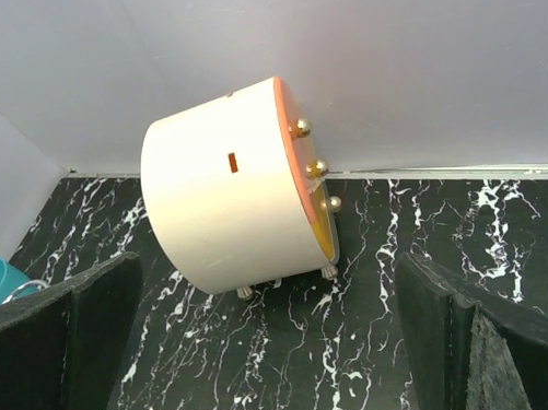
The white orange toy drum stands twenty-five centimetres high.
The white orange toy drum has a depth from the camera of forty-four centimetres.
